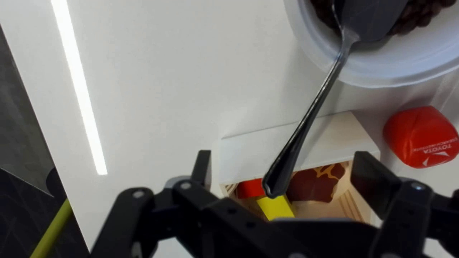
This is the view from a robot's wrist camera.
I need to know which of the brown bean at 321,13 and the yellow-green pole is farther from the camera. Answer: yellow-green pole
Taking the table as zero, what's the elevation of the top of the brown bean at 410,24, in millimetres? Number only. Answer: 24
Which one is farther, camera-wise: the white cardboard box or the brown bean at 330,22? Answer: white cardboard box
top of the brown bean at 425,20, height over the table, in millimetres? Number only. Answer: 26
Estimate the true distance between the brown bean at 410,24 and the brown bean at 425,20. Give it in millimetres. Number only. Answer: 9
